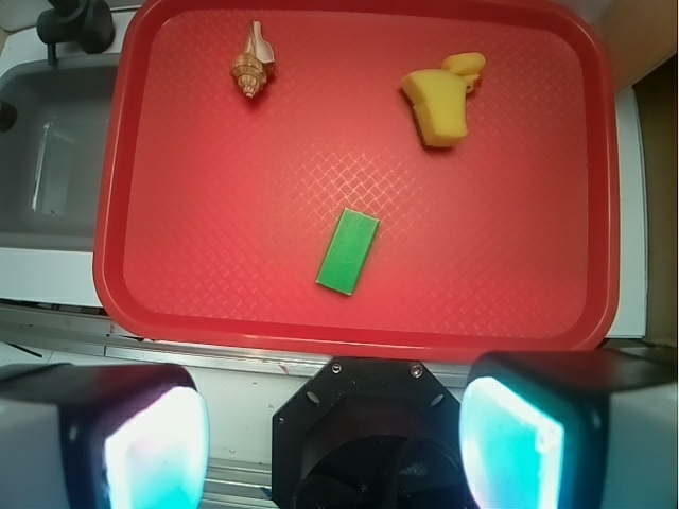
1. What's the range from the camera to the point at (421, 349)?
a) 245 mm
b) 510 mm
a
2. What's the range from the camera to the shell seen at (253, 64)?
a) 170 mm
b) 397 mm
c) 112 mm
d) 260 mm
d
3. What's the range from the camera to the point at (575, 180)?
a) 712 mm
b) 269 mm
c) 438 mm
b
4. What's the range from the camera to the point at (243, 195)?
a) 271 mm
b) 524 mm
a
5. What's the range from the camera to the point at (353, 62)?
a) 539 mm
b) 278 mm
b
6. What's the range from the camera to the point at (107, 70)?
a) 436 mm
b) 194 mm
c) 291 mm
c
